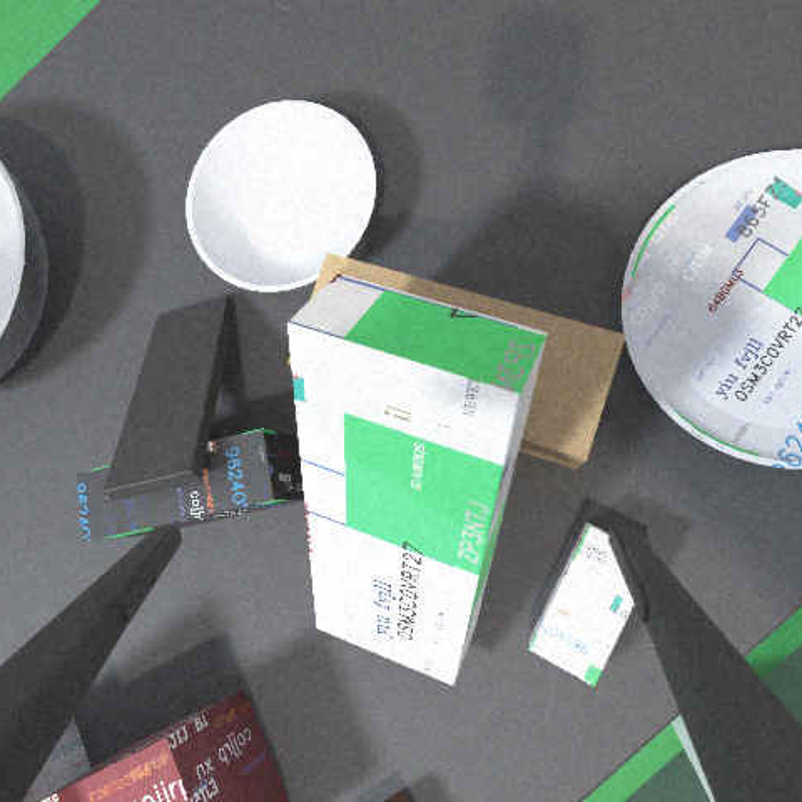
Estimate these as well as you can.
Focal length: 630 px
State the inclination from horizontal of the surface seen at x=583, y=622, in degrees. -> 0
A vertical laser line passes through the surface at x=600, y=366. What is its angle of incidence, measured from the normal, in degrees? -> 0
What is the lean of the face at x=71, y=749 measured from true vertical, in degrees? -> 20
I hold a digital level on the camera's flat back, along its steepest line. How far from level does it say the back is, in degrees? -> 16
